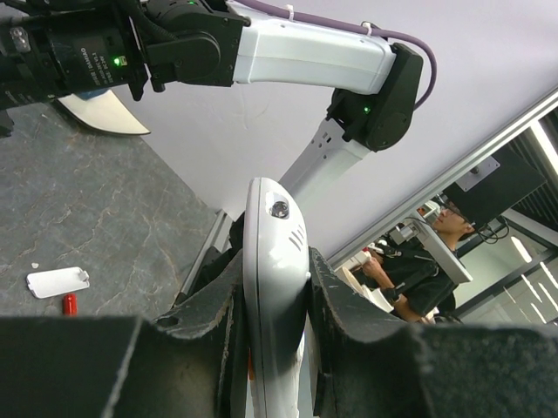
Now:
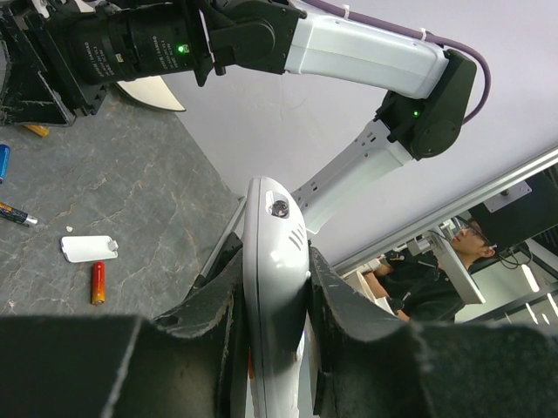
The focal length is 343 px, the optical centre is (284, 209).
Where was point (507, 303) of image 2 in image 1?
[504, 277]
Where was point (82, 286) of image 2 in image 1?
hidden
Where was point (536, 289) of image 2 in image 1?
[529, 259]
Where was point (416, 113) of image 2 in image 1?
[366, 109]
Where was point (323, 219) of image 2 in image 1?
hidden
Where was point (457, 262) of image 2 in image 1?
[441, 245]
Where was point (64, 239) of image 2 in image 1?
[29, 276]
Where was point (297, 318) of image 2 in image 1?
on the gripper
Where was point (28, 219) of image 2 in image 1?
out of view
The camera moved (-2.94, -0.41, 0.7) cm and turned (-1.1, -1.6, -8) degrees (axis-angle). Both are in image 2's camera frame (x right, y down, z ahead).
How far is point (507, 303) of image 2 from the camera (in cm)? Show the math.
Same point in image 1: (504, 277)
Lens distortion: small
With the camera's turn undone = (504, 277) rotated by (1.1, 1.6, 8) degrees = (505, 302)
Shift in x = 505 − 507 = -2 px, too small to triangulate
Estimated depth ≈ 417.9 cm
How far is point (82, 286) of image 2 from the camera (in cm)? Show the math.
Same point in image 1: hidden, so can't triangulate
Estimated depth ≈ 31.8 cm
